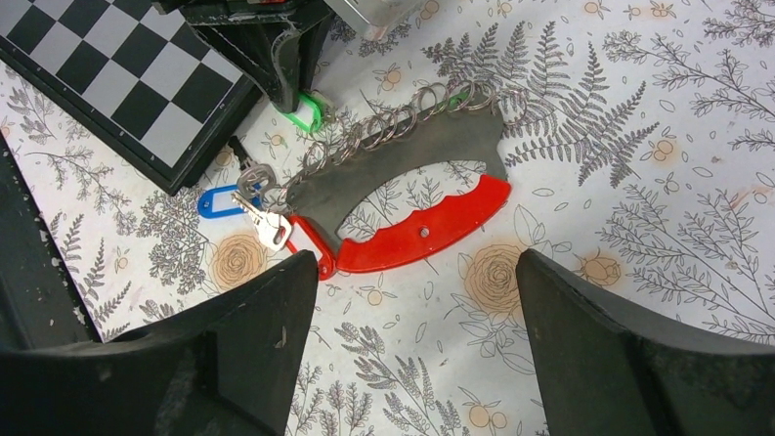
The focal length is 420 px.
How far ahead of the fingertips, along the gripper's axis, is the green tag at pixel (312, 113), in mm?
150 mm
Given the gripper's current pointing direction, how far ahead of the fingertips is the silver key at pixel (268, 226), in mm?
89 mm
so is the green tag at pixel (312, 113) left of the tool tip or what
yes
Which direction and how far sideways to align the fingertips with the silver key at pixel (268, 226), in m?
0.099 m to the left
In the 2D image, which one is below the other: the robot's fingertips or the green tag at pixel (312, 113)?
the robot's fingertips
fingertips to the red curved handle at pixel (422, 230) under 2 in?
no
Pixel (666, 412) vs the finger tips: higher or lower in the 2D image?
lower
